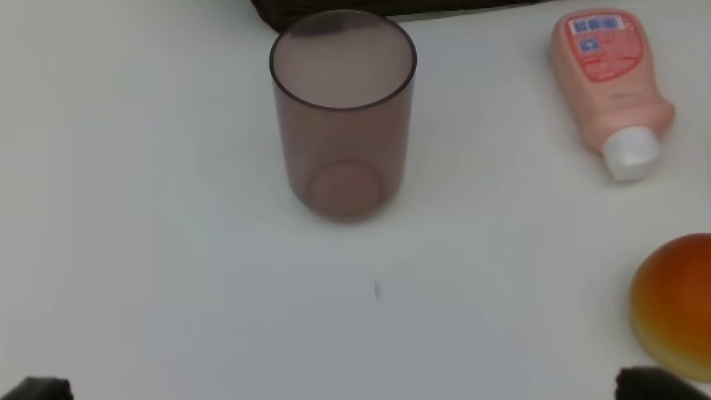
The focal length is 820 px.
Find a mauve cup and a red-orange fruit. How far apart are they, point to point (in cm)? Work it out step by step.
Mauve cup: pixel (343, 115), depth: about 35.9 cm
Red-orange fruit: pixel (695, 304), depth: about 35.0 cm
Difference in the image plane: about 16.9 cm
Depth difference = 35.9 - 35.0 = 0.9 cm
Total distance = sqrt(difference in the image plane^2 + depth difference^2) = sqrt(16.9^2 + 0.9^2) = 16.9 cm
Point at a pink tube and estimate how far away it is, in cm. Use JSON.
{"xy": [611, 86], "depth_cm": 44.4}
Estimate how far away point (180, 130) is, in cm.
48.0
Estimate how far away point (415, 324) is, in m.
0.398
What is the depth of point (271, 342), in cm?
39.5
